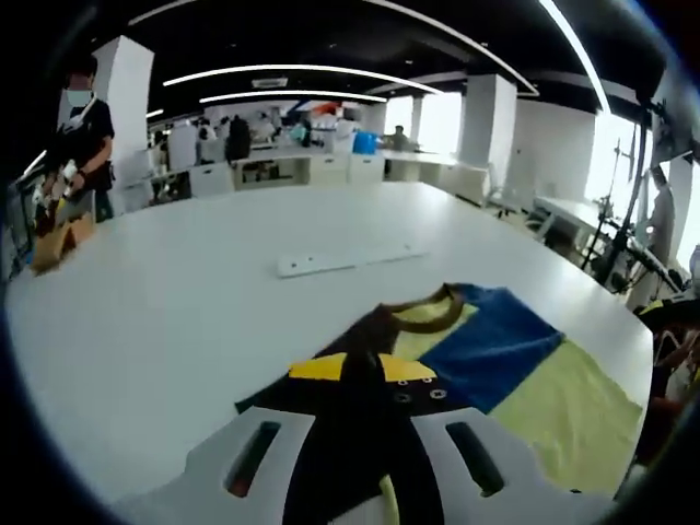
The real-world distance between the pale flat strip seen at [345, 260] and point [473, 106] is approximately 4.7 metres.
Checking the white worktop seen at [164, 295] against the garment seen at [492, 361], the one with less depth is the garment.
Seen from the camera, point [234, 93] lies at a depth of 4.2 metres.
Of the pale flat strip seen at [345, 260] and the brown-ribbed collar seen at [432, 312], the shallower in depth is the brown-ribbed collar.
The photo places point [485, 84] at a depth of 2.9 metres.
From the viewpoint of this photo, point [438, 90] is 4.4 metres away.
